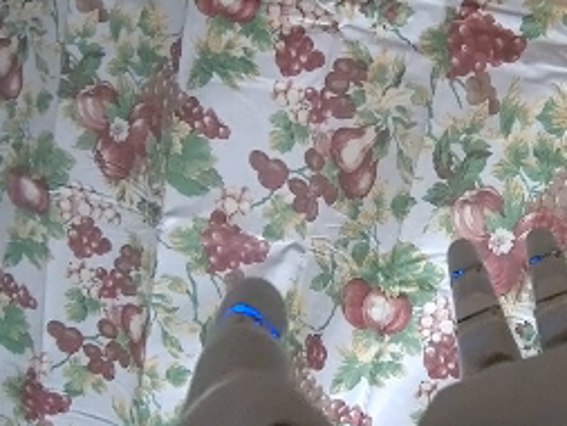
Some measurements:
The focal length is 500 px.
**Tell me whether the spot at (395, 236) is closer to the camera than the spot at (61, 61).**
Yes

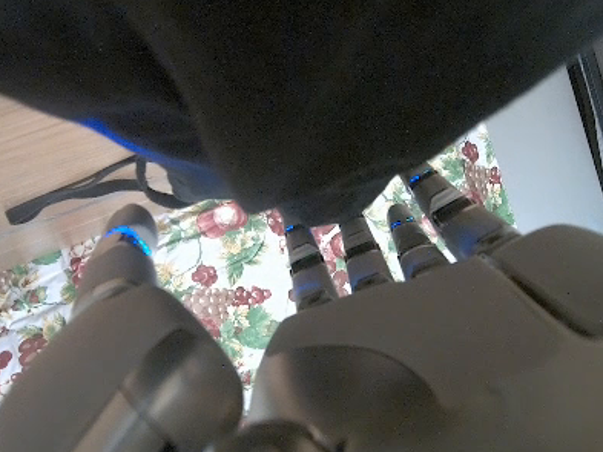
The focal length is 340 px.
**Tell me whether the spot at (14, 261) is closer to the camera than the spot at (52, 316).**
Yes

